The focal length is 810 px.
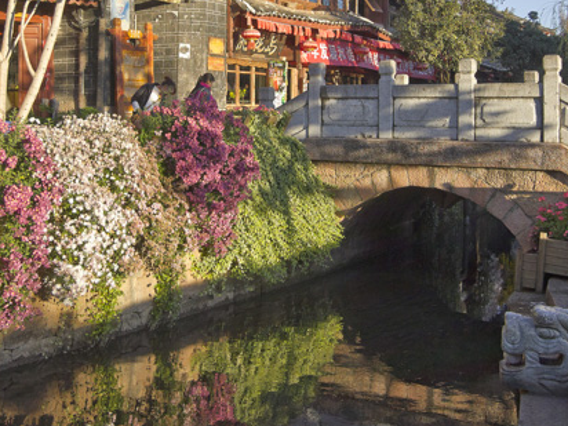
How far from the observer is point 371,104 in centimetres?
1330

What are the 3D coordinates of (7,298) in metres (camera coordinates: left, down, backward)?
(2.62, 0.80, -7.75)

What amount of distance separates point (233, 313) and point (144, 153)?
9.65ft

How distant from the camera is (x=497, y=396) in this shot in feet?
27.0

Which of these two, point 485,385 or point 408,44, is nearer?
point 485,385

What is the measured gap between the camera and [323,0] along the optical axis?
26.3 metres

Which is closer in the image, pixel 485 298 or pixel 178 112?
pixel 178 112

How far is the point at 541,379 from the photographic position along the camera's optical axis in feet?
20.5

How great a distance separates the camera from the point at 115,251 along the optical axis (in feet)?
28.8

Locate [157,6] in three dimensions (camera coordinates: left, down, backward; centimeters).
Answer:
(276, -451, -1726)

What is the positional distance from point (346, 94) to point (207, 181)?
4.18m

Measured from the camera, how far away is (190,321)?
35.1ft

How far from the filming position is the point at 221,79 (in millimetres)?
18635

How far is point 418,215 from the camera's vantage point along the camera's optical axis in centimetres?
2011

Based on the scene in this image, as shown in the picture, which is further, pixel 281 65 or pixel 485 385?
pixel 281 65

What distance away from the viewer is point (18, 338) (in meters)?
8.25

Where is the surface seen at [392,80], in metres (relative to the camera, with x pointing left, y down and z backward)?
(-1.74, -2.15, -13.09)

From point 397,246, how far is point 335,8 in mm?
11494

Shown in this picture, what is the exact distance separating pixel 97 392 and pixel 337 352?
10.1ft

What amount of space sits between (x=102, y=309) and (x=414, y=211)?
11.8 metres

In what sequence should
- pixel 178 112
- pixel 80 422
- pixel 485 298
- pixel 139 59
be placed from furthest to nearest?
pixel 139 59 > pixel 485 298 > pixel 178 112 > pixel 80 422

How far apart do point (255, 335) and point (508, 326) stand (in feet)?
14.6

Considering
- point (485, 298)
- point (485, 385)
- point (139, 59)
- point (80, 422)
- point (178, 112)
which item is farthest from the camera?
point (139, 59)
